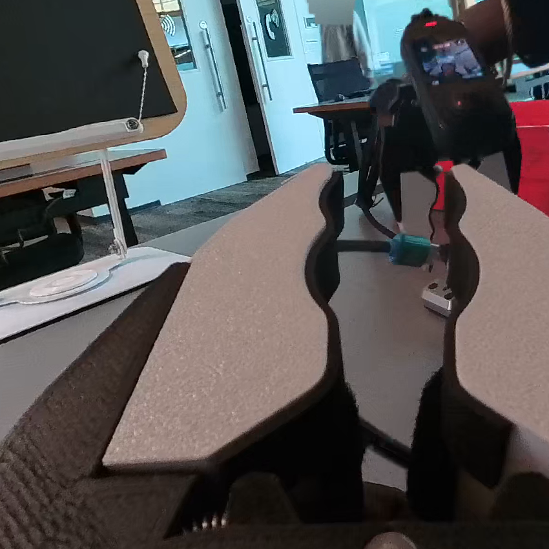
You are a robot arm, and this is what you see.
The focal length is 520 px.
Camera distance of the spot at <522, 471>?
Roughly 2.5 in.
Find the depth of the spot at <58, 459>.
The spot at <58, 459> sits about 2.9 in away.
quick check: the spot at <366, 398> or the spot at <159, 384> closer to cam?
The spot at <159, 384>, I think.
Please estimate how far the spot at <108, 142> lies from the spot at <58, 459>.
About 21.4 in, straight-line.
